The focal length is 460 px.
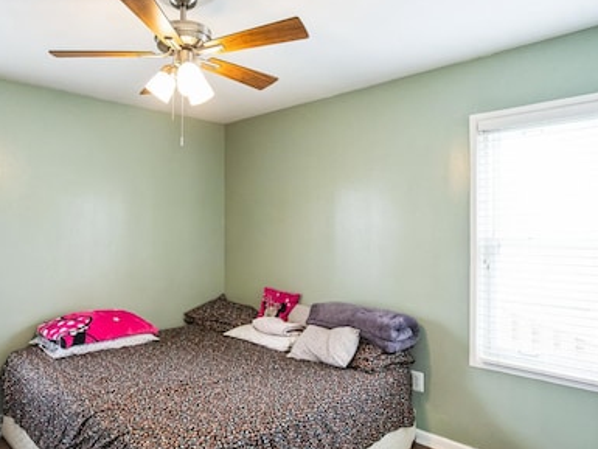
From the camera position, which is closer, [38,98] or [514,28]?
[514,28]

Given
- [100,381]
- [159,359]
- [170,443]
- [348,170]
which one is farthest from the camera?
[348,170]

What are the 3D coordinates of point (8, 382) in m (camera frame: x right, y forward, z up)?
(-1.90, 2.72, -1.04)

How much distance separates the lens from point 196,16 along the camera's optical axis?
87.8 inches

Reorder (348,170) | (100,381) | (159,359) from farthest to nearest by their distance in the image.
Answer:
1. (348,170)
2. (159,359)
3. (100,381)

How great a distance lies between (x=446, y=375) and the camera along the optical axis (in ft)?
10.2

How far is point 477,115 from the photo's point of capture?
300cm

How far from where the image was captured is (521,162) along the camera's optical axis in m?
2.87

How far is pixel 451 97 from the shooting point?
3124 millimetres

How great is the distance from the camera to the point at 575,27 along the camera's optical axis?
2646 millimetres

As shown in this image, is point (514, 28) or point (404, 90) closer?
point (514, 28)

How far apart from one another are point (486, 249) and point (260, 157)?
205cm

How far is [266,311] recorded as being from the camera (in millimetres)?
3827

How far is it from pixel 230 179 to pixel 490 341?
260cm

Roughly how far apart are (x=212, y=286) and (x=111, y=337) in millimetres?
1336

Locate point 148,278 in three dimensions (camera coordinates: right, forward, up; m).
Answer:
(-1.32, 3.82, -0.48)

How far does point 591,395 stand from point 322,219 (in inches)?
77.0

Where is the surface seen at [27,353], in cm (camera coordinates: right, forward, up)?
(-184, 282, -87)

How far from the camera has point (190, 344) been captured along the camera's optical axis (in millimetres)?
3391

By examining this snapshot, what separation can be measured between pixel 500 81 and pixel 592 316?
139cm

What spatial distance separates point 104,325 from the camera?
3126 mm

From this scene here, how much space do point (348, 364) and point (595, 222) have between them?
4.98 feet
